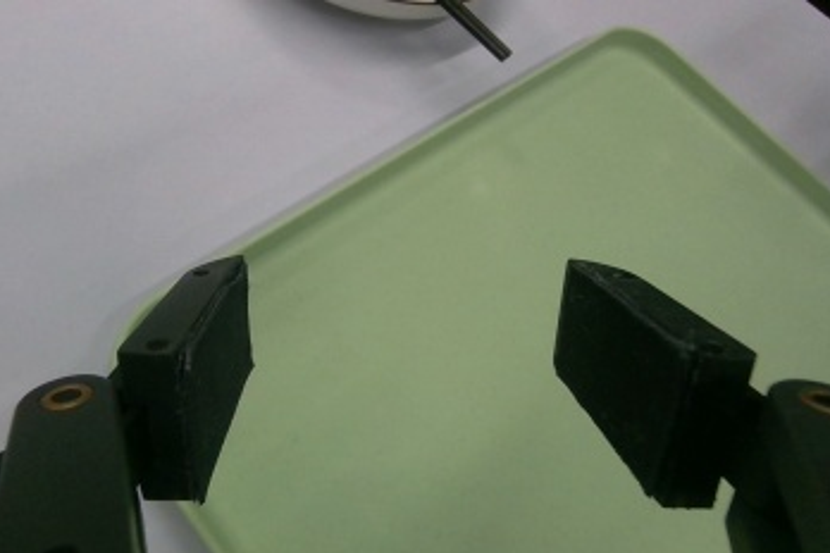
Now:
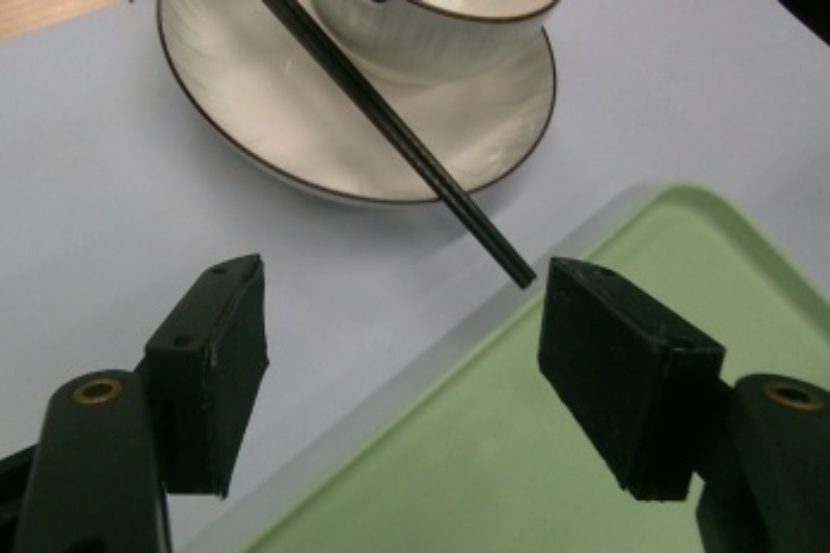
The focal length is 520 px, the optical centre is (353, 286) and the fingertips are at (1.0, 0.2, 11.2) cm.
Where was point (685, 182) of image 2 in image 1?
[627, 26]
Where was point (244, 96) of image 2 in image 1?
out of view
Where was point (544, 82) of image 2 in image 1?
out of view
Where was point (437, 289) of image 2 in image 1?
[433, 89]
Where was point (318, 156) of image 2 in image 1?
out of view
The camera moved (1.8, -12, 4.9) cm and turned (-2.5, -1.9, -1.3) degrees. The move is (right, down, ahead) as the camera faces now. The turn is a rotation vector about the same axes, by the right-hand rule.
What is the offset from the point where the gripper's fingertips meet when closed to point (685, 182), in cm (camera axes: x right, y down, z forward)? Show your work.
Match in image 1: (627, 26)
Lens distortion: small
Corrected for the turn = (627, 26) rotated by (2.5, 1.9, 1.3) degrees = (663, -1)
Disparity in y = -1 - 182 = -183 px
Pixels from centre = -1 - 286 = -287 px
Depth = (focal length * move down - pixels from centre * move ahead) / disparity = (520 * (-12) - (-287) * 4.9) / (-183) = (-6240 - (-1406.3)) / (-183) = -4833.7 / (-183) = 26.4 cm
Right of the camera ≈ 17.1 cm
Down from the camera ≈ -5.4 cm
From the fingertips = (right, down, depth) - fingertips = (17.1, -5.4, 26.4) - (1.0, 0.2, 11.2) = (16.1, -5.6, 15.2) cm
Between the fingers? no
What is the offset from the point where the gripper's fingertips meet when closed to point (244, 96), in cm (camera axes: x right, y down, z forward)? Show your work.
Match in image 1: out of view, so can't triangulate
Depth ≈ 23.1 cm
Right of the camera = (x - centre x) * depth / focal length = (244 - 353) * 23.1 / 520 = -4.8 cm
Down from the camera = (y - centre y) * depth / focal length = (96 - 286) * 23.1 / 520 = -8.4 cm
From the fingertips = (right, down, depth) - fingertips = (-4.8, -8.4, 23.1) - (1.0, 0.2, 11.2) = (-5.8, -8.6, 11.9) cm
Between the fingers? no
